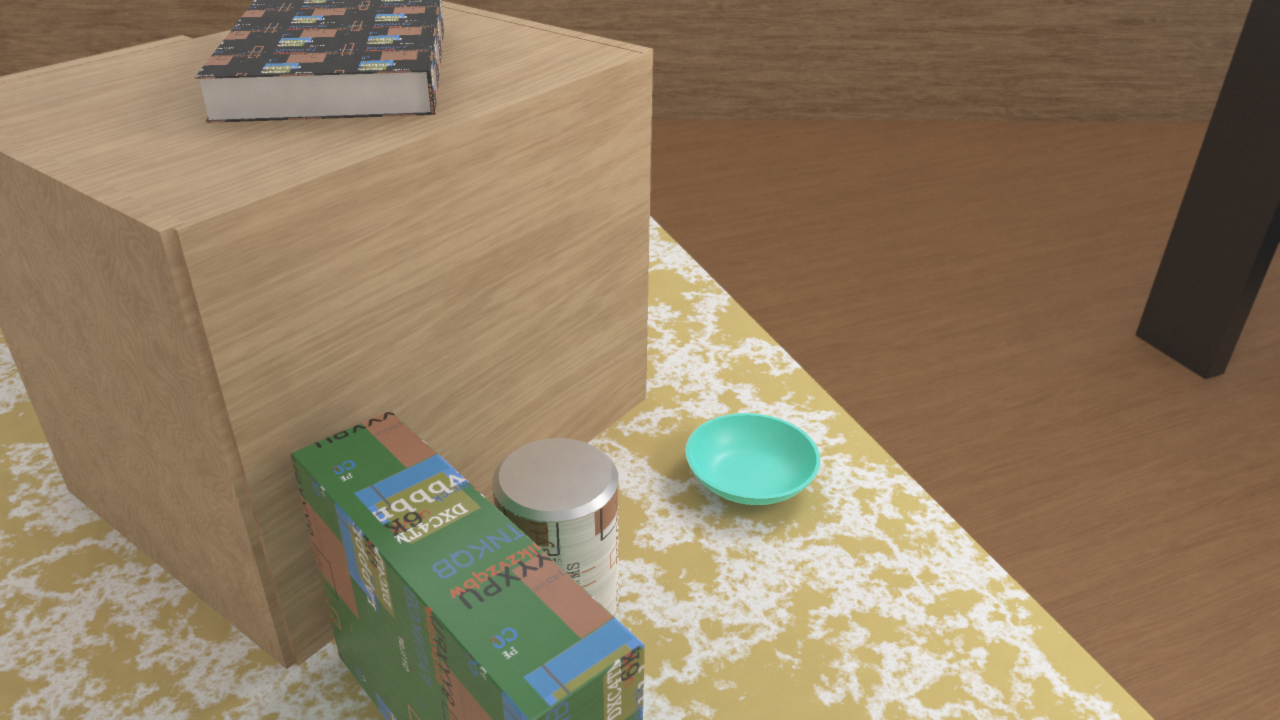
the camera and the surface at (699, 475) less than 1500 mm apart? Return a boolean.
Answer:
true
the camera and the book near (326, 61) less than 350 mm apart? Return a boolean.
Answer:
false
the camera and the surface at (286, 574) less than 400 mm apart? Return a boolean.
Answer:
false
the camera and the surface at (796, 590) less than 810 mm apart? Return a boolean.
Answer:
true
